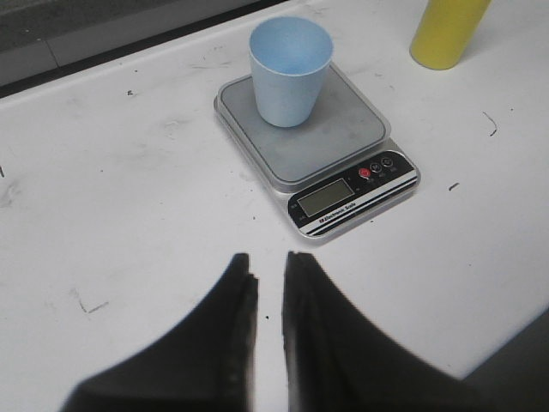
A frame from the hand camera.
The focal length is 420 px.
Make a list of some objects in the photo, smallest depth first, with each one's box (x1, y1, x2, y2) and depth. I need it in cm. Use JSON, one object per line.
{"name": "light blue cup", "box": [250, 17, 334, 127], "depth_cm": 41.6}
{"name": "silver digital kitchen scale", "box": [214, 64, 420, 239], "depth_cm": 41.6}
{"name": "yellow cylindrical container", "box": [410, 0, 491, 70], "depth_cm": 49.0}

